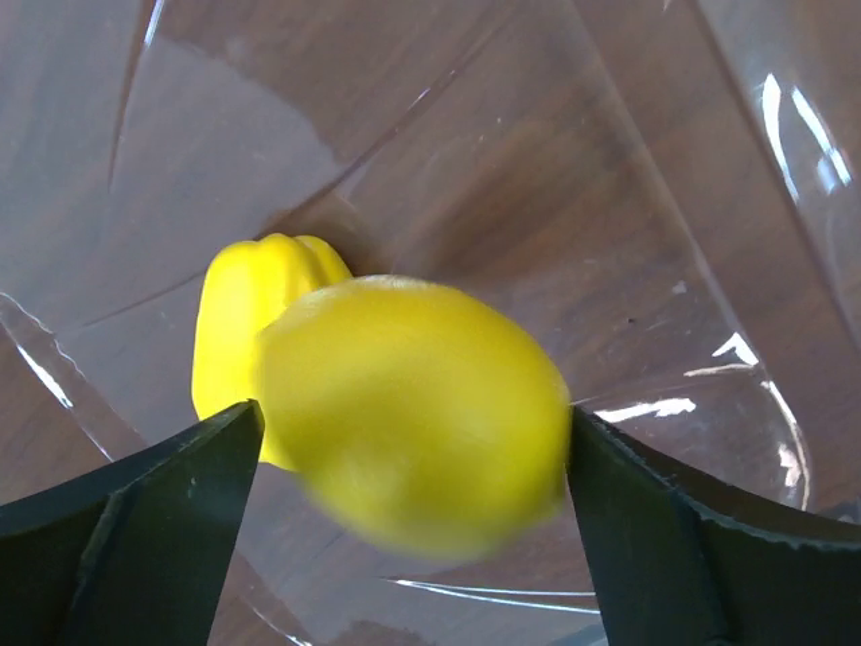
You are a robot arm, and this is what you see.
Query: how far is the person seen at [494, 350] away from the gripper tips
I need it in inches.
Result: This image doesn't seem to have a person in it.
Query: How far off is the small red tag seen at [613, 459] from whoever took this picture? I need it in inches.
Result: I can't answer that: there isn't a small red tag in the photo.
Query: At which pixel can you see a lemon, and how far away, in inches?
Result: [417, 411], 4.7 inches
